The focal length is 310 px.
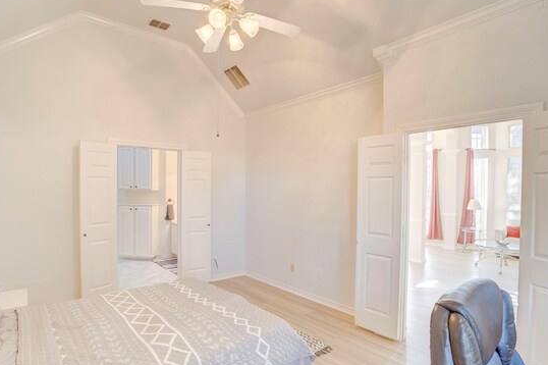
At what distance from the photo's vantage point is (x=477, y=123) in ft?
8.58

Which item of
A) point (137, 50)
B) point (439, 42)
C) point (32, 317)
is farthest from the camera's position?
point (137, 50)

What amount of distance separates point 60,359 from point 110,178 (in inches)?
105

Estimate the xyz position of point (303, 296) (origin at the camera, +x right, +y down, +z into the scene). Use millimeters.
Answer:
(404, 1601, 4305)

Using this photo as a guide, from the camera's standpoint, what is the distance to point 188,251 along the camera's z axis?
181 inches

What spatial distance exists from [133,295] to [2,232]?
1939mm

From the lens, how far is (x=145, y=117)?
14.1 feet

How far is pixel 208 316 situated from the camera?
7.06 ft

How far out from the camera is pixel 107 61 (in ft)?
13.1

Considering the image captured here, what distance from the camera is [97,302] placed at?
2.40 metres

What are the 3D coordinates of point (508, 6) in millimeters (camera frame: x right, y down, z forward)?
(1761, -1316, 2422)

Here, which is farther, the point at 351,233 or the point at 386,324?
the point at 351,233

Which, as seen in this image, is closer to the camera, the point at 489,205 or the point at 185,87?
the point at 185,87

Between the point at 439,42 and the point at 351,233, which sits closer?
the point at 439,42

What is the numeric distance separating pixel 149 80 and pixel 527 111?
421cm

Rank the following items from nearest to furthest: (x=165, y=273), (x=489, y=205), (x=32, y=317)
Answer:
(x=32, y=317) < (x=165, y=273) < (x=489, y=205)

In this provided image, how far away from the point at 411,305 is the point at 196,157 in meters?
3.62

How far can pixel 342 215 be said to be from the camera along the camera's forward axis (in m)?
3.87

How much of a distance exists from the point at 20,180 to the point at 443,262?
7.09 m

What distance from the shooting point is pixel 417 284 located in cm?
484

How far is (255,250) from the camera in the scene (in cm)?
517

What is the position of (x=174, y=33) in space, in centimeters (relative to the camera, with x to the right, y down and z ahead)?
(-136, -203, 427)

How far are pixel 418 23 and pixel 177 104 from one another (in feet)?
10.7
